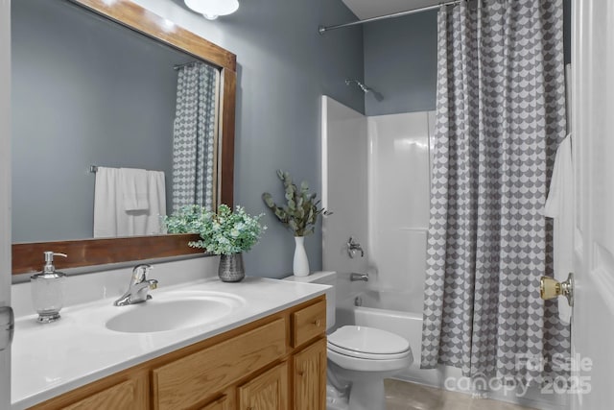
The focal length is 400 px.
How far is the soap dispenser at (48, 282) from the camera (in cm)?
109.4
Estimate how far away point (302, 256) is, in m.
2.25
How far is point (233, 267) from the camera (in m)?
1.65
